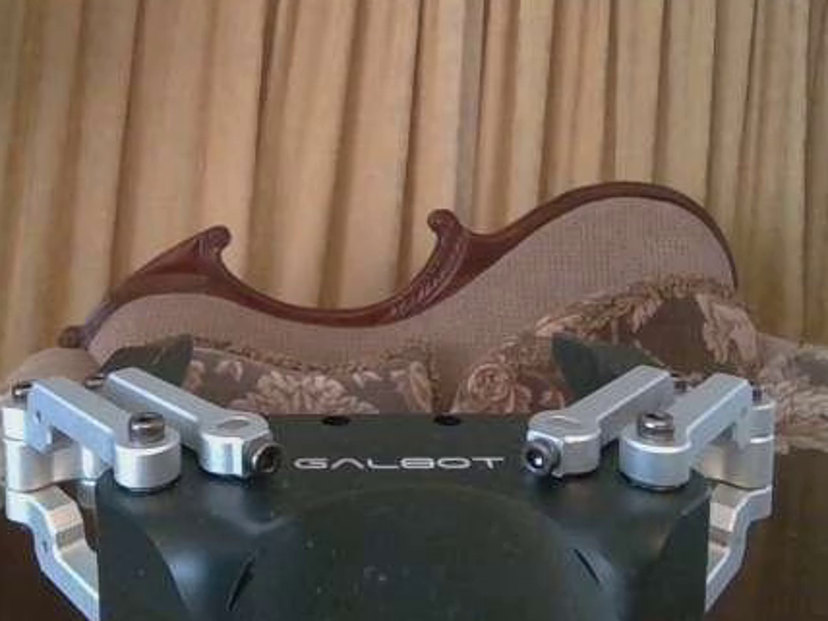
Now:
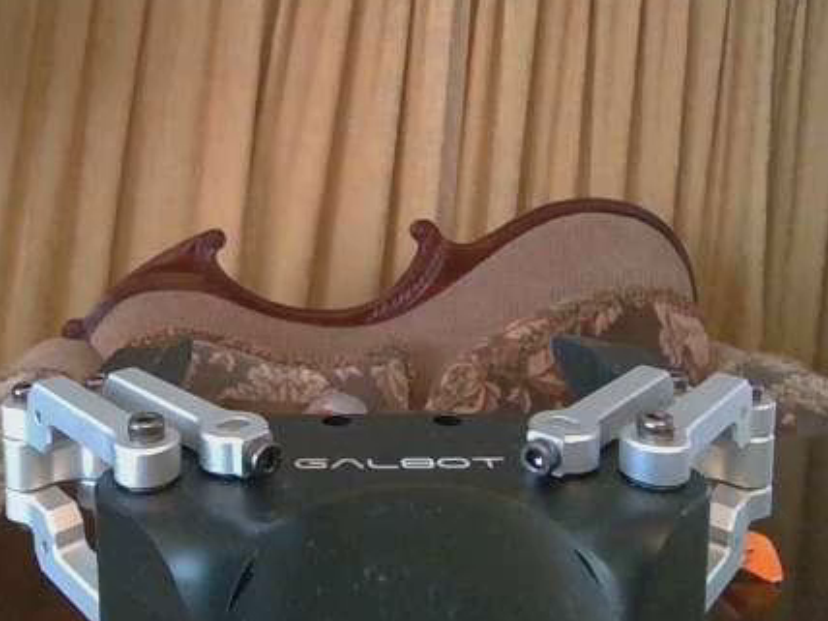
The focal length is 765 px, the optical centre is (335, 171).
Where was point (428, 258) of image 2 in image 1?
[448, 251]
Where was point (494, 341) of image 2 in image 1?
[523, 339]
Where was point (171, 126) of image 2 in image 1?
[171, 118]
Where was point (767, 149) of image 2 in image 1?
[803, 125]
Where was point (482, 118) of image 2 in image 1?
[500, 100]
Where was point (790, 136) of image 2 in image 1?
[827, 110]
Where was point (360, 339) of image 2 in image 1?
[378, 340]
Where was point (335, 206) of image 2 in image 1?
[347, 197]
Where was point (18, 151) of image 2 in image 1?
[10, 149]
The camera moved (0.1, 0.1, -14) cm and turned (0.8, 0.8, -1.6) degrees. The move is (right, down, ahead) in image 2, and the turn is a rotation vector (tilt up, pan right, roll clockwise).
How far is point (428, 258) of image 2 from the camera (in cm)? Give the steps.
Same point in image 1: (448, 251)
Lens distortion: small
Corrected for the turn = (448, 251) rotated by (-0.8, -0.8, 1.6) degrees = (435, 265)
Parallax in x = 435 - 428 = 7 px, too small to triangulate
Depth by eye ~ 205.7 cm
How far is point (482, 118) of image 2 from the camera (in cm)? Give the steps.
Same point in image 1: (500, 100)
Lens distortion: small
Corrected for the turn = (500, 100) rotated by (-0.8, -0.8, 1.6) degrees = (490, 115)
Parallax in x = 490 - 482 = 8 px, too small to triangulate
Depth by eye ~ 266.0 cm
